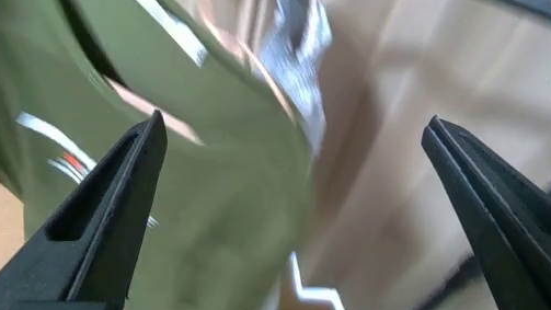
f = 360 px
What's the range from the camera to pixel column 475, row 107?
about 25.6 in

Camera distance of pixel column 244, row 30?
about 33.7 in

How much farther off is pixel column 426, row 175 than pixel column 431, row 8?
about 7.9 in

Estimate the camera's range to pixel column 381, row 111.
about 30.2 in

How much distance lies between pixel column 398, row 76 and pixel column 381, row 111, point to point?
about 3.6 in

